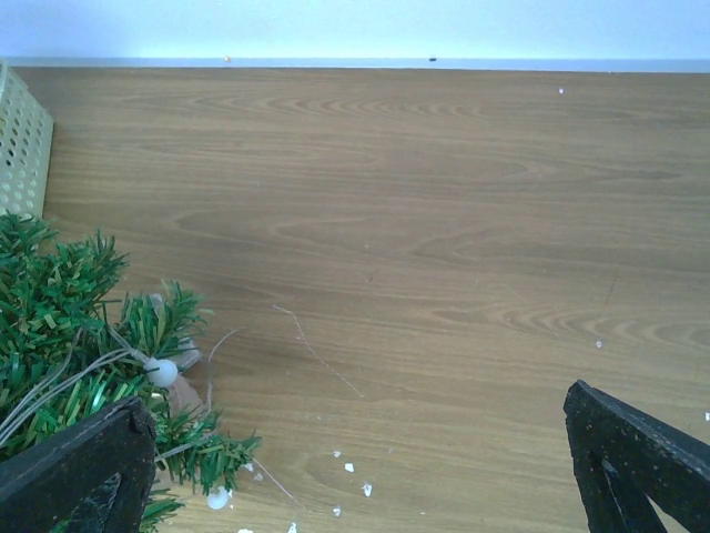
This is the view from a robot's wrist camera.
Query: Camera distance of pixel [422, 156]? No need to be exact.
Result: Pixel [422, 156] sits about 18 in away.
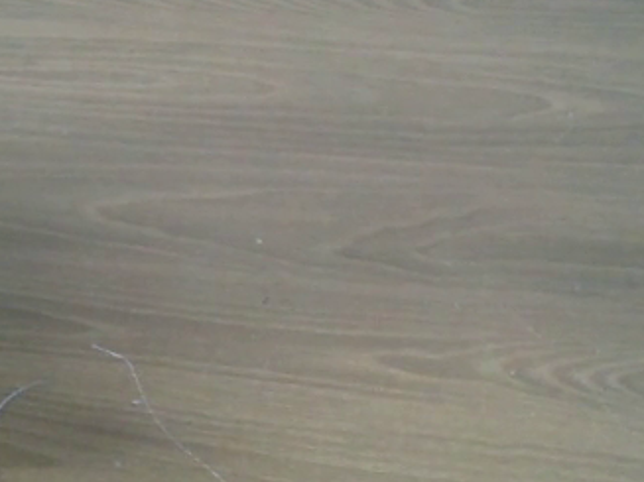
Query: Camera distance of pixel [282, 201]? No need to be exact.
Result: Pixel [282, 201] sits about 17 in away.
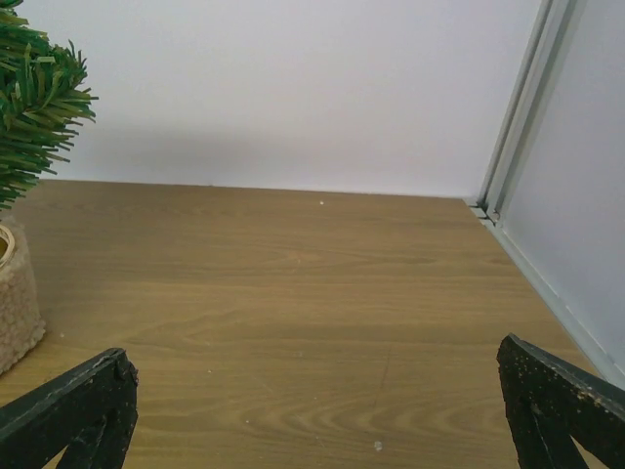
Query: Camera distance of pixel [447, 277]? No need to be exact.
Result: Pixel [447, 277] sits about 13 in away.
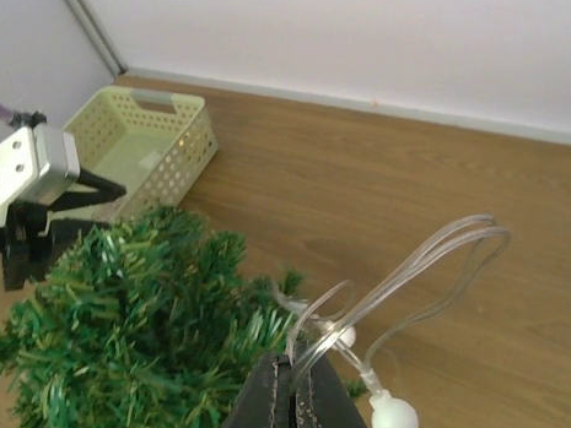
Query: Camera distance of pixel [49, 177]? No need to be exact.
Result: Pixel [49, 177] sits about 12 in away.
